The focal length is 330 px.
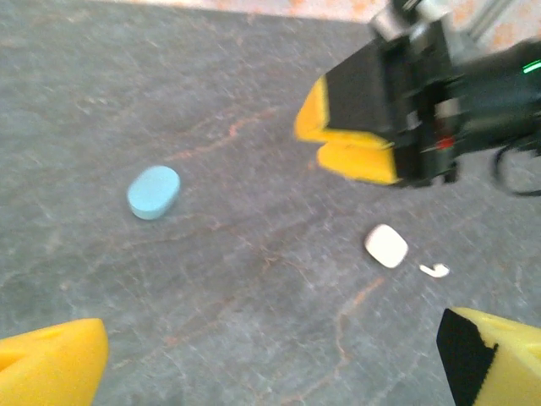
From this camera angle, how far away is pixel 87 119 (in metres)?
0.39

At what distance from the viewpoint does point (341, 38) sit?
632 mm

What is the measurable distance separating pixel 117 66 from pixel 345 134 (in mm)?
381

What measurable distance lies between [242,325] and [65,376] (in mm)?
256

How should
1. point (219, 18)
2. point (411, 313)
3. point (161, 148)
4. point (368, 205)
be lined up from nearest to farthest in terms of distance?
point (411, 313), point (161, 148), point (368, 205), point (219, 18)

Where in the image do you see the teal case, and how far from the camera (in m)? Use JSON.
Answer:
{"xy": [154, 191], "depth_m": 0.338}

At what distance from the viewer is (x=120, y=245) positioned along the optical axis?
1.067 feet

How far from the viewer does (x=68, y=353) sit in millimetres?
75

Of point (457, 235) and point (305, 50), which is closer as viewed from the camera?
point (457, 235)

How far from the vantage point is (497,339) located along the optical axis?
0.231 feet

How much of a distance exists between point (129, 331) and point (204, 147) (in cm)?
22.4

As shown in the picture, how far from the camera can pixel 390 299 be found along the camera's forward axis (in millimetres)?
371

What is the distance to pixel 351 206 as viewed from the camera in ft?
1.39

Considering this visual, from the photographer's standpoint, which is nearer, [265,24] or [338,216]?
[338,216]

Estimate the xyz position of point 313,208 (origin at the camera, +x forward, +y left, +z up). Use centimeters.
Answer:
(40.8, -5.7, -0.6)

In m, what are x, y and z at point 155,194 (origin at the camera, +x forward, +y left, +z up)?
(0.337, 0.112, 0.010)

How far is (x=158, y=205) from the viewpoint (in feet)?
1.09

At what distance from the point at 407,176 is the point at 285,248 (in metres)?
0.17
